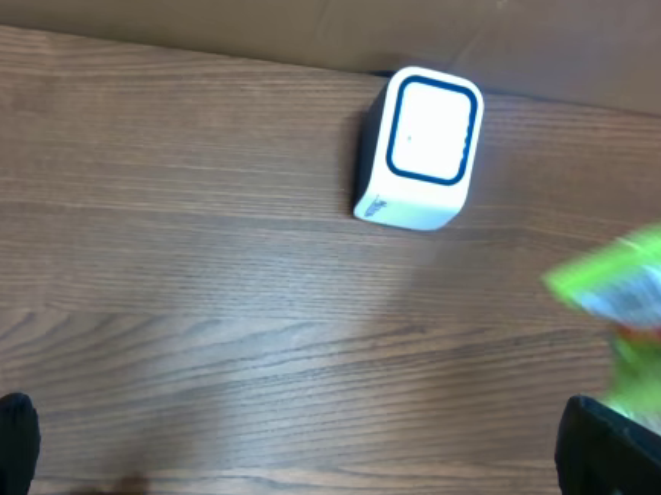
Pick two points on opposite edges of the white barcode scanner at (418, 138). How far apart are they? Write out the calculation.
Physical span ≈ 13.7 cm
Edge pixels: (401, 226), (432, 70)
Span in the image = √((432 - 401)² + (226 - 70)²) = 159 px
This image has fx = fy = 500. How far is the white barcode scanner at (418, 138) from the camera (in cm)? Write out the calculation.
Distance from the camera = focal length × physical span / span in the image = 500 × 13.7 / 159 = 43.1 cm
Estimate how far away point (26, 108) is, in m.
0.428
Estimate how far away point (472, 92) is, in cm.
42.0
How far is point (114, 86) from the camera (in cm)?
45.0
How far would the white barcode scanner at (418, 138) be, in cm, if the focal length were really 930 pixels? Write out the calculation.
Distance from the camera = focal length × physical span / span in the image = 930 × 13.7 / 159 = 80.1 cm
